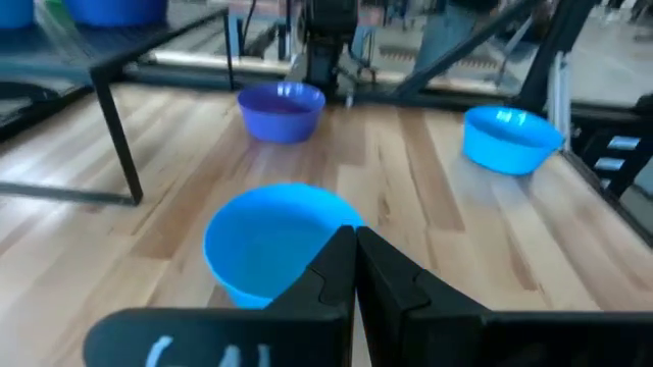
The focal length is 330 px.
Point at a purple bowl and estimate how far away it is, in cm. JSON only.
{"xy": [282, 105], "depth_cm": 50.0}
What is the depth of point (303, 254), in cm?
27.4
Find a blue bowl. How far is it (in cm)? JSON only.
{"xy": [511, 127], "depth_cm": 46.7}
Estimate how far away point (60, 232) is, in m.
0.289
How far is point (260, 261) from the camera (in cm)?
26.4
